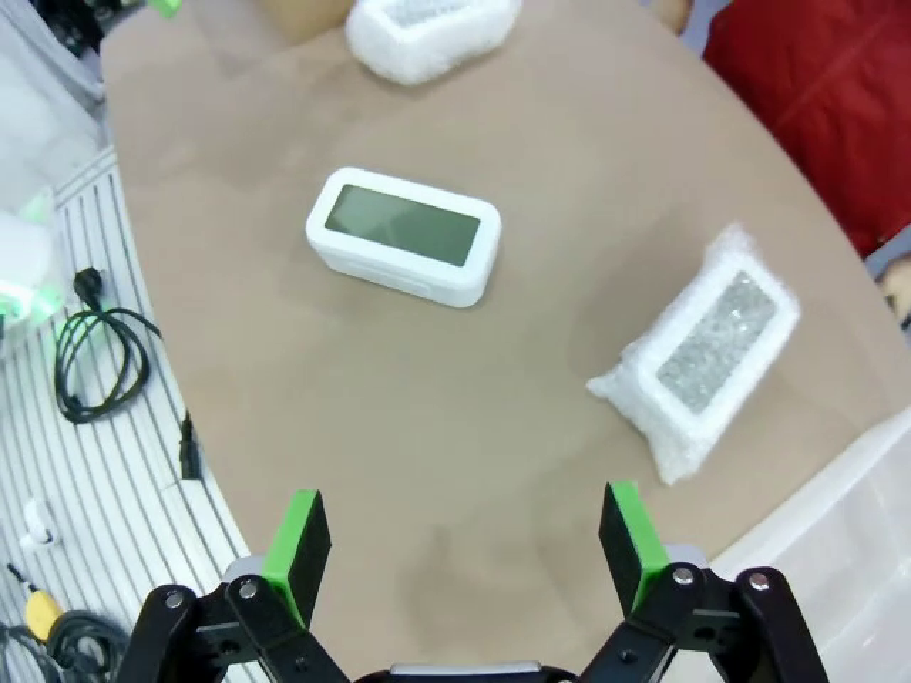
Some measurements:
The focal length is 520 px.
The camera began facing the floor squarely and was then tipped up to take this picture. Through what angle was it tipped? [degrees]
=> 16
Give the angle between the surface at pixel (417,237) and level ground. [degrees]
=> 1
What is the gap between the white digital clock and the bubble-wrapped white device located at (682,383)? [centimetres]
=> 9.7
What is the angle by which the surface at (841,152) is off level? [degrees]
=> 83
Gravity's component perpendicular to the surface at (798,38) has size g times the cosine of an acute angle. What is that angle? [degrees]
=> 82
